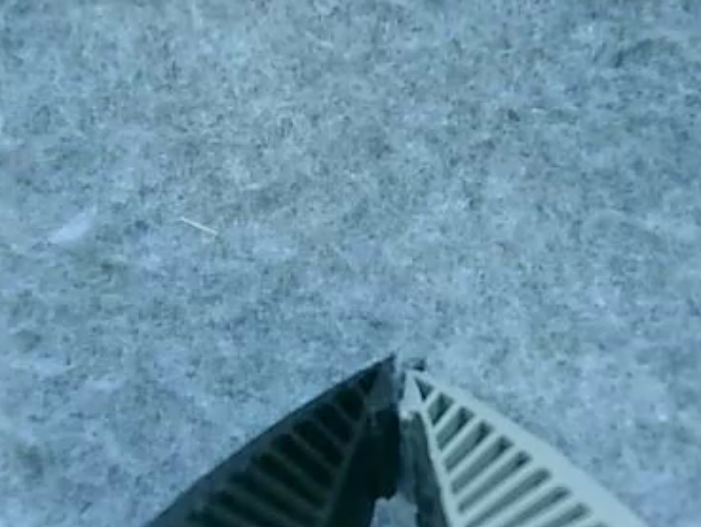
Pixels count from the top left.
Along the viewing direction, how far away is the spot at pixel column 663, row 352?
~12 cm
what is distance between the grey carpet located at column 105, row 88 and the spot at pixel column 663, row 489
~11 cm
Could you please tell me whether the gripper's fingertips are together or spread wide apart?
The gripper's fingertips are together, or very nearly so.
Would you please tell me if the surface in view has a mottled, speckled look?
Yes, the surface has a mottled, speckled look.
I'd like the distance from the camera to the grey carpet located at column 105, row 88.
~15 cm
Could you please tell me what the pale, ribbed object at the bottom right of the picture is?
It is one of the gripper's fingers.
